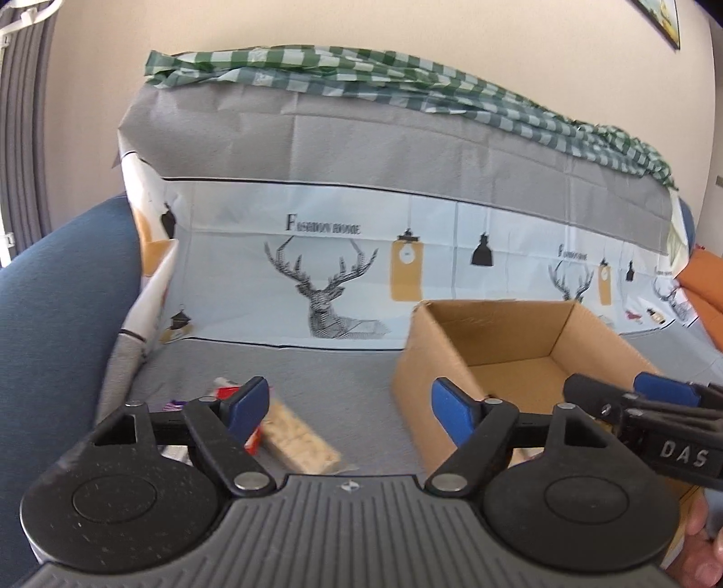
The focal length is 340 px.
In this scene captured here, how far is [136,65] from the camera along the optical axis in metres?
0.508

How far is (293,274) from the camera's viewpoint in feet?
1.852

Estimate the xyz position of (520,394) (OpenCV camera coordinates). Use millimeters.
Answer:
(221, 122, 394)

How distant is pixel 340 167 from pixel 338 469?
1.541 feet

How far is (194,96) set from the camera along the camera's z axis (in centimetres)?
44.1

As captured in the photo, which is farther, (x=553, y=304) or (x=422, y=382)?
(x=553, y=304)

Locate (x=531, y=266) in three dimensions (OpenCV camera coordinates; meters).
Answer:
(0.399, -0.080, 0.676)

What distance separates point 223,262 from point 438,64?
669 mm

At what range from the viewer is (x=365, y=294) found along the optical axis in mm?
587

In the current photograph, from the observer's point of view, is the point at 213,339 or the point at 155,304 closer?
the point at 155,304

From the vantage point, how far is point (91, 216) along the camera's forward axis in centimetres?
37.9

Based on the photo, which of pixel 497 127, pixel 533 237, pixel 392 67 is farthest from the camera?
pixel 533 237

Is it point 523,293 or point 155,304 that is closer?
point 155,304

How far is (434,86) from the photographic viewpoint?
21.03 inches

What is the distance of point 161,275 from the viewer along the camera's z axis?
12.93 inches

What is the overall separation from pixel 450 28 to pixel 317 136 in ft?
1.664

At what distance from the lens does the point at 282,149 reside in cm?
52.3

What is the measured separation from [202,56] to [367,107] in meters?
0.307

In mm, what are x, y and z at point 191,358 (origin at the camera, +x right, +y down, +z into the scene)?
(-207, 73, 394)

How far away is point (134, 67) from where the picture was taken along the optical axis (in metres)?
0.510

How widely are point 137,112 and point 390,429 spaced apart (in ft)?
2.009

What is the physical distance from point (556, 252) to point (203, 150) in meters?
0.773

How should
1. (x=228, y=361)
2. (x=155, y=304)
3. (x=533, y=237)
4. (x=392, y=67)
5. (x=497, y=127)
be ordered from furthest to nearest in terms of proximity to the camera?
1. (x=533, y=237)
2. (x=497, y=127)
3. (x=392, y=67)
4. (x=228, y=361)
5. (x=155, y=304)
